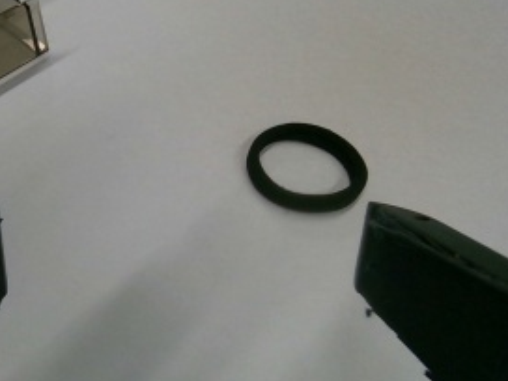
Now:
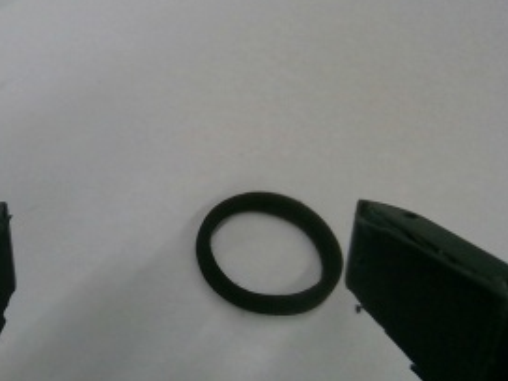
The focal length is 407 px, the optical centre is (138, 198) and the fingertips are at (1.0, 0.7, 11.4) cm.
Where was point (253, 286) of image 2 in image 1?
[295, 188]
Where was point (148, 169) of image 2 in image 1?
[204, 108]
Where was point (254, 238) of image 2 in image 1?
[294, 157]
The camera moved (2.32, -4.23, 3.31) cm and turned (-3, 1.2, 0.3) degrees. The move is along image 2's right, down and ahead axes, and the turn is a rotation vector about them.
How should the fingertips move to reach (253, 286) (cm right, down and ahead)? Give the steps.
Match in image 1: (295, 188)
Lens distortion: small
Corrected for the turn = (295, 188) rotated by (3, -1.2, -0.3) degrees = (286, 166)
Shift in y = 166 - 286 = -120 px
Pixels from centre = 166 - 198 = -32 px
Depth = (focal length · move down - pixels from centre · move ahead) / shift = (407 · (-4.23) - (-32) · 3.31) / (-120) = (-1721.61 - (-105.92)) / (-120) = -1615.69 / (-120) = 13.5 cm
Right of the camera = (x - centre x) · depth / focal length = (253 - 138) · 13.5 / 407 = 3.8 cm
Down from the camera = (y - centre y) · depth / focal length = (286 - 198) · 13.5 / 407 = 2.9 cm
From the fingertips = (right, down, depth) - fingertips = (3.8, 2.9, 13.5) - (1.0, 0.7, 11.4) = (2.8, 2.2, 2.1) cm
Would the fingertips close on that exact spot? no
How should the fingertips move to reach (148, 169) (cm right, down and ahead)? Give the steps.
Match in image 1: (204, 108)
Lens distortion: small
Corrected for the turn = (204, 108) rotated by (3, -1.2, -0.3) degrees = (196, 85)
Shift in y = 85 - 169 = -84 px
Pixels from centre = 85 - 198 = -113 px
Depth = (focal length · move down - pixels from centre · move ahead) / shift = (407 · (-4.23) - (-113) · 3.31) / (-84) = (-1721.61 - (-374.03)) / (-84) = -1347.58 / (-84) = 16.0 cm
Right of the camera = (x - centre x) · depth / focal length = (148 - 138) · 16.0 / 407 = 0.4 cm
Down from the camera = (y - centre y) · depth / focal length = (169 - 198) · 16.0 / 407 = -1.1 cm
From the fingertips = (right, down, depth) - fingertips = (0.4, -1.1, 16.0) - (1.0, 0.7, 11.4) = (-0.6, -1.8, 4.6) cm
Would the fingertips close on that exact spot? no
